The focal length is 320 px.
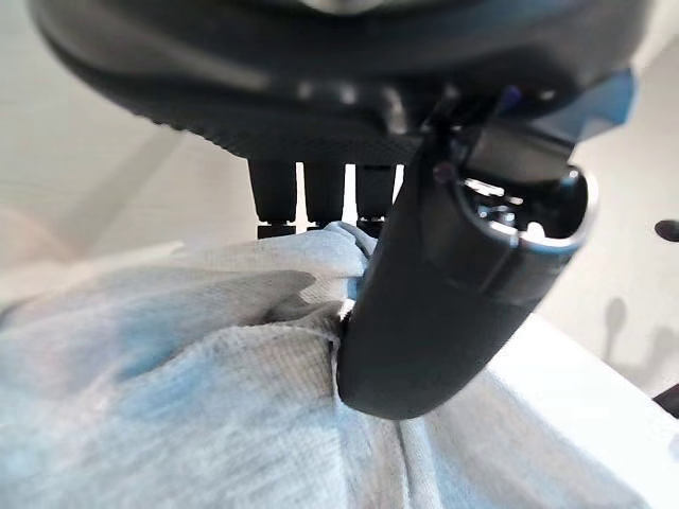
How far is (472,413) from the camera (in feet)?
0.371

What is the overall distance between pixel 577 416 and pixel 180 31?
0.505ft

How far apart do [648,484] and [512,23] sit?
0.489 feet

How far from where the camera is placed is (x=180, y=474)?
75mm

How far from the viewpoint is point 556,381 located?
125 millimetres

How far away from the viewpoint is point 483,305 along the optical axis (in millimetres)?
62

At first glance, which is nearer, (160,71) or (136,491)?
(160,71)

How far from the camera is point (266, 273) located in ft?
0.299

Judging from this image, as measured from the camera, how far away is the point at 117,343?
8.3 centimetres

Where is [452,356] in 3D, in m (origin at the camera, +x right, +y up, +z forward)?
(0.022, -0.020, 0.072)

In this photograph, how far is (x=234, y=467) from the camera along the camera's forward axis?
76 mm

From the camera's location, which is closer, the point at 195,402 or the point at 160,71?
the point at 160,71

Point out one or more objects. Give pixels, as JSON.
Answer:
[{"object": "cloth", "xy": [212, 370]}]

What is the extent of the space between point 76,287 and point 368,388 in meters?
0.087

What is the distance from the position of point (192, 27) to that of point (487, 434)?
130 mm

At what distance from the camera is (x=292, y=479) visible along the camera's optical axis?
0.252ft

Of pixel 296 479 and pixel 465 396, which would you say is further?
pixel 465 396

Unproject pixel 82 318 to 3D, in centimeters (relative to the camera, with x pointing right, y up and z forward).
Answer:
(-7.1, -1.3, 8.4)
